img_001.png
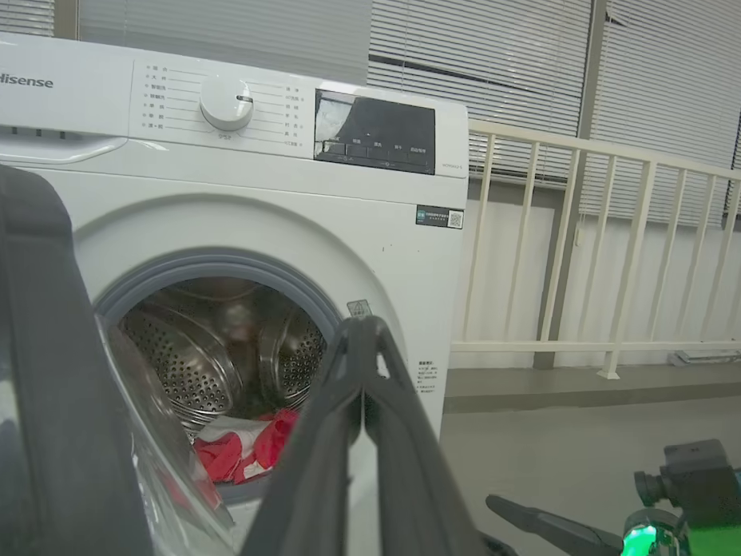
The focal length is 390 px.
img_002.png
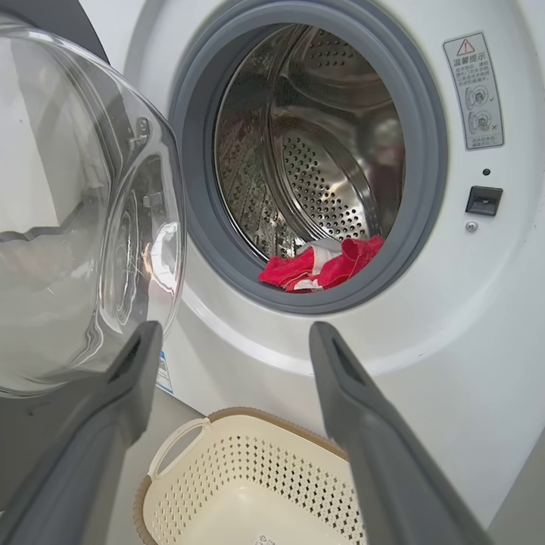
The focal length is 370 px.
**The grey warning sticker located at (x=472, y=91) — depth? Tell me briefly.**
That's 271 mm.

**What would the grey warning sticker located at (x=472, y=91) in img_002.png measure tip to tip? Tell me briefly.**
Estimated 83 mm.

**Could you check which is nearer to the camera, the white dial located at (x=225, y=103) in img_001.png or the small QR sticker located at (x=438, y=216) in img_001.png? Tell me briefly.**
That's the white dial.

